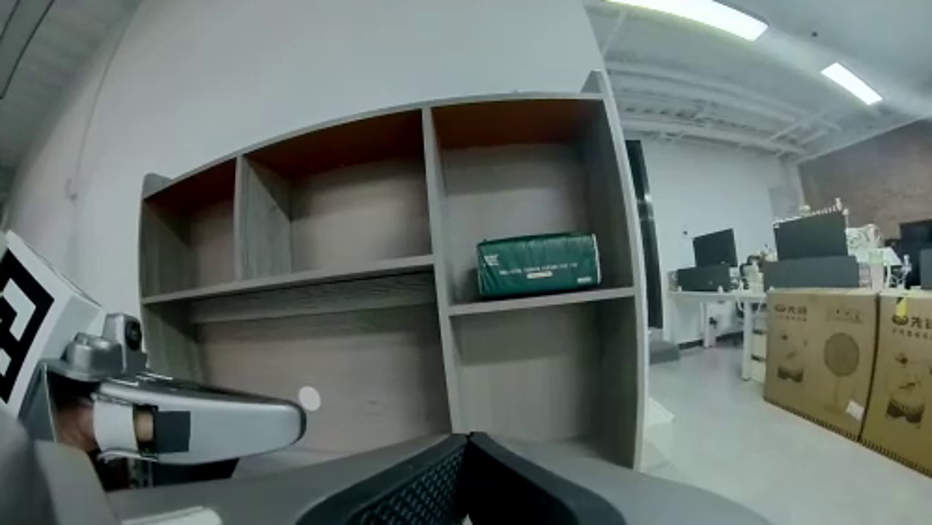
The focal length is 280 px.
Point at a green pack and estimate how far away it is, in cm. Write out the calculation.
Pixel: (538, 266)
Edge pixels: (476, 270), (599, 259)
Size in the image = sqrt((599 - 476)**2 + (270 - 259)**2) = 123 px
Actual size ~ 16.5 cm
Distance from the camera = focal length * actual size / size in the image = 280 * 16.5 / 123 = 37.6 cm
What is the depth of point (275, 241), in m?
0.436
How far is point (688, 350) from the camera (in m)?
2.953
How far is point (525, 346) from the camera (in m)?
0.474
